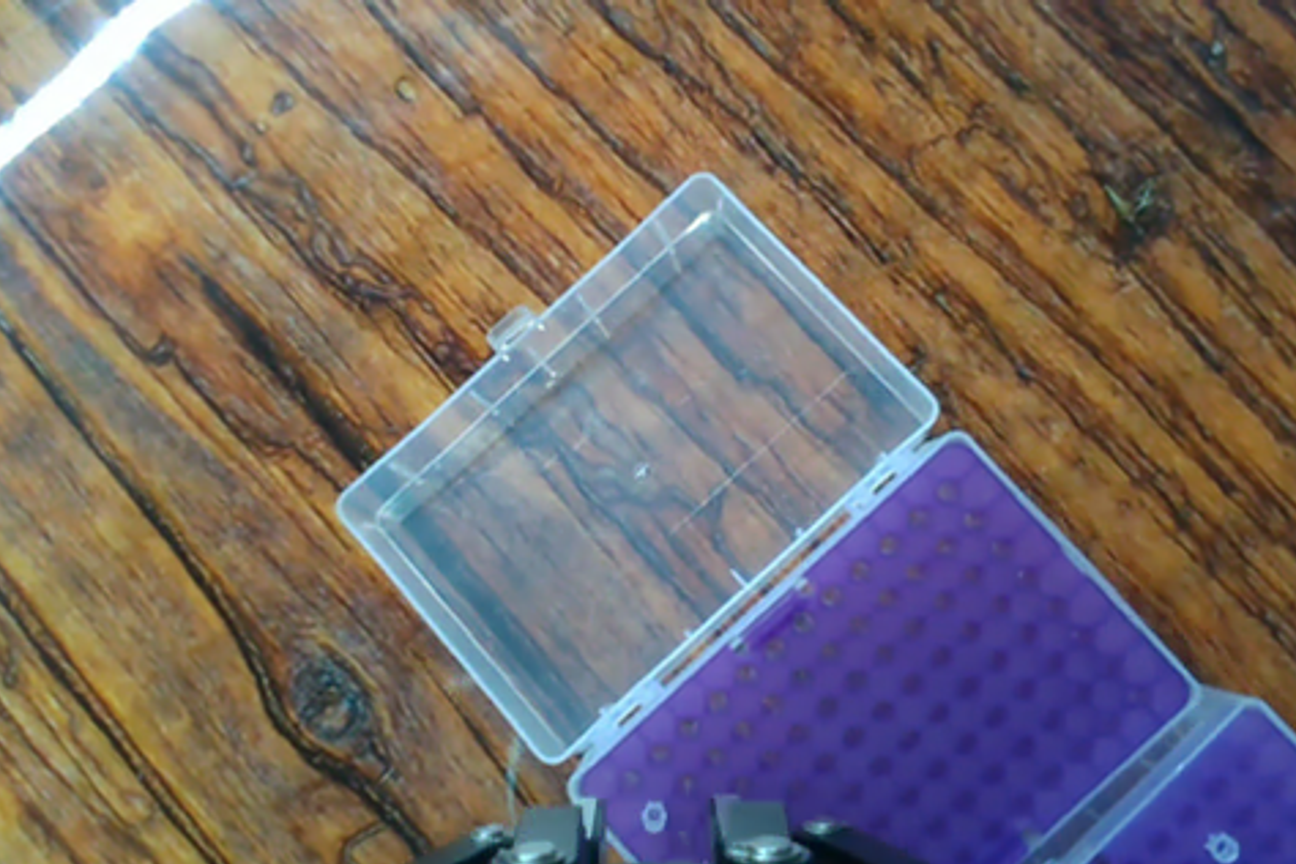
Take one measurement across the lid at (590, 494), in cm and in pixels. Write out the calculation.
Actual size ≈ 13.6 cm
Endpoints: (441, 636), (816, 279)
Size in the image = √((816 − 441)² + (636 − 279)²) = 518 px
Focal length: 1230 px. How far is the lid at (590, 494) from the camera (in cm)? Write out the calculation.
Depth = focal length × actual size / size in the image = 1230 × 13.6 / 518 = 32.3 cm
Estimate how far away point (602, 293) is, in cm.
32.4
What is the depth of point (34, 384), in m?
0.328
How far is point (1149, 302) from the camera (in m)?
0.326
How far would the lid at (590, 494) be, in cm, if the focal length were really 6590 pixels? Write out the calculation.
Depth = focal length × actual size / size in the image = 6590 × 13.6 / 518 = 173.0 cm
